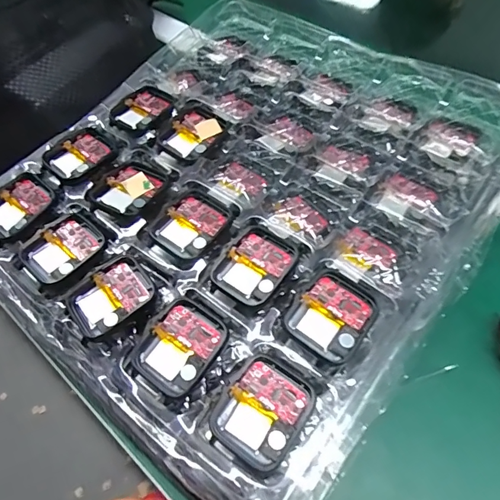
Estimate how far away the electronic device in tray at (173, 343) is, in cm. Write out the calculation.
Edge pixels: (207, 310), (152, 385)
Physical size ≈ 4.6 cm
Apparent size = √((207 − 152)² + (385 − 310)²) = 93 px
Focal length ≈ 410 px
Distance from the camera = focal length × physical size / apparent size = 410 × 4.6 / 93 = 20.3 cm
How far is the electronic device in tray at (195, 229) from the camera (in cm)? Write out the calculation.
Edge pixels: (216, 201), (173, 255)
Physical size ≈ 4.1 cm
Apparent size = √((216 − 173)² + (255 − 201)²) = 69 px
Distance from the camera = focal length × physical size / apparent size = 410 × 4.1 / 69 = 24.4 cm
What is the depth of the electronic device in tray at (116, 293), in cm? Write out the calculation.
Edge pixels: (73, 319), (146, 273)
Physical size ≈ 4.6 cm
Apparent size = √((146 − 73)² + (319 − 273)²) = 86 px
Distance from the camera = focal length × physical size / apparent size = 410 × 4.6 / 86 = 21.9 cm
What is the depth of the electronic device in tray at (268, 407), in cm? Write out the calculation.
Edge pixels: (294, 369), (236, 456)
Physical size ≈ 4.7 cm
Apparent size = √((294 − 236)² + (456 − 369)²) = 105 px
Distance from the camera = focal length × physical size / apparent size = 410 × 4.7 / 105 = 18.4 cm
